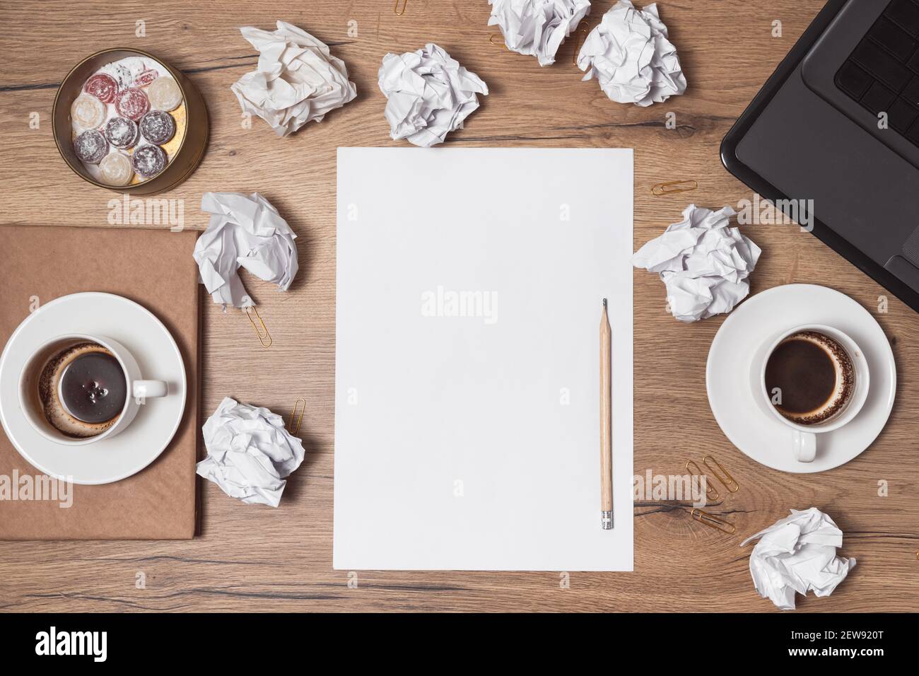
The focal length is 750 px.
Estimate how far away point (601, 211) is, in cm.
53.4
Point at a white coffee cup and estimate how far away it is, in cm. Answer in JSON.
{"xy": [128, 370], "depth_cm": 49.6}
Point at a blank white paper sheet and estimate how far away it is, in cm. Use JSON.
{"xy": [480, 357], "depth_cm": 53.5}
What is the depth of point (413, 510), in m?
0.532
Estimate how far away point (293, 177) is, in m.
0.534
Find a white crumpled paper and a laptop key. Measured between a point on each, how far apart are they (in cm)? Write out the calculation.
White crumpled paper: at (701, 263), depth ≈ 51.3 cm
Laptop key: at (881, 64), depth ≈ 48.8 cm
Offset across the image ≈ 16.7 cm
Depth offset = 51.3 - 48.8 = 2.5 cm
Straight-line distance = √(offset across the image² + depth offset²) = √(16.7² + 2.5²) = 16.9 cm
